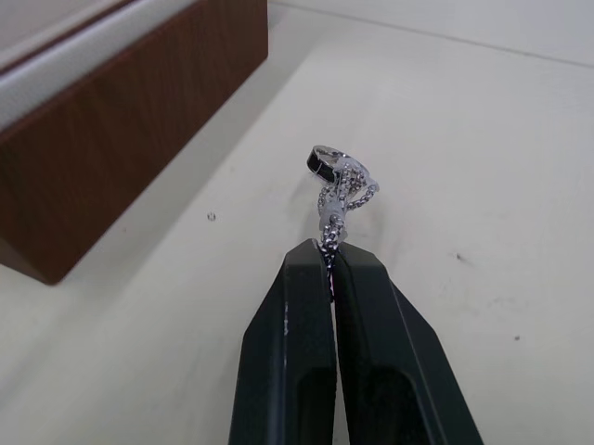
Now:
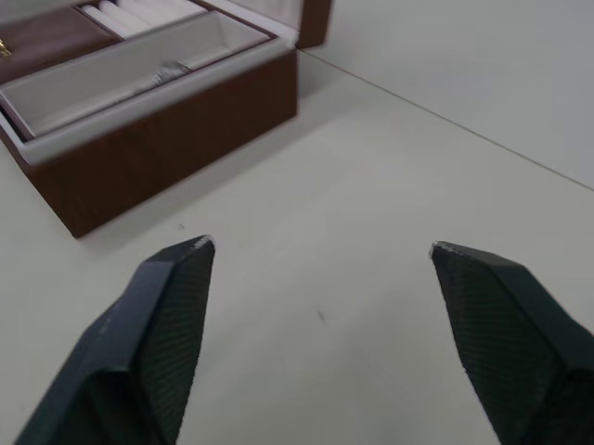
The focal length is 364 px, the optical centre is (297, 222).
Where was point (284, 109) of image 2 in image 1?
[261, 45]
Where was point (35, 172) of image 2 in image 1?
out of view
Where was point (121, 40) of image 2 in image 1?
out of view
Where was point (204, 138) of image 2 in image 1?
[190, 90]
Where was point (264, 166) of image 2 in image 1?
[271, 116]
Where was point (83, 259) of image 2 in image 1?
[89, 311]
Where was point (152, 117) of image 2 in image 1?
[129, 55]
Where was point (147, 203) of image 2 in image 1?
[141, 201]
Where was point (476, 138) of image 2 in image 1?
[460, 42]
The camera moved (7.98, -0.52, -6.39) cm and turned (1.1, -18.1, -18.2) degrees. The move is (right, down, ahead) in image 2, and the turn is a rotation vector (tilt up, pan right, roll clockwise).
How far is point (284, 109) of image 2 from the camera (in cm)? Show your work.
Same point in image 1: (261, 45)
Lens distortion: small
Without the rotation = (261, 45) rotated by (-1.1, 18.1, 18.2) degrees = (434, 62)
Shift in x = 434 - 284 = 150 px
Pixels from centre = 434 - 297 = 137 px
Depth = (focal length * move right - pixels from centre * move ahead) / shift = (364 * 7.98 - 137 * (-6.39)) / 150 = (2904.72 - (-875.43)) / 150 = 3780.15 / 150 = 25.2 cm
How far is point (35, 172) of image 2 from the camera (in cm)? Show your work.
Same point in image 1: out of view, so can't triangulate
Estimated depth ≈ 16.5 cm
